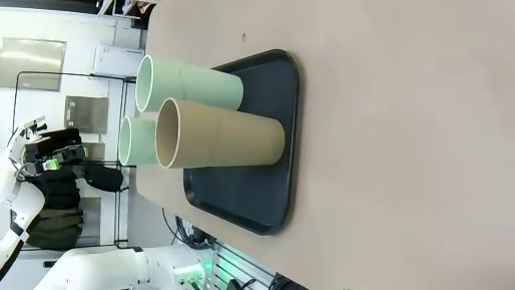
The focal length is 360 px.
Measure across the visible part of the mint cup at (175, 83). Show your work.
Physical span ≈ 17.0 cm
Edges: (136, 83), (241, 83)
Span in the image = 241 − 136 = 105 px
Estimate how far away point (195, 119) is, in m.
0.41
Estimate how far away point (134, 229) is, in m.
4.34
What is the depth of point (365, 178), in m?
0.37
